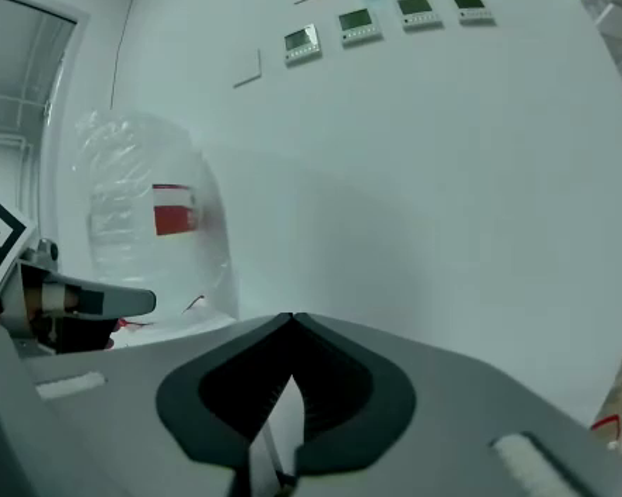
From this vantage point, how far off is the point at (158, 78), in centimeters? 50.6 centimeters.
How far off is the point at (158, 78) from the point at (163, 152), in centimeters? 52.0 centimeters.
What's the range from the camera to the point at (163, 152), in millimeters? 339 millimeters.
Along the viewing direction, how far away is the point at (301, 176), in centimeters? 40.1 centimeters.
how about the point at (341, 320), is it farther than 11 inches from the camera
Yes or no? Yes.
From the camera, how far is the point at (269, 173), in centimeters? 42.5 centimeters.
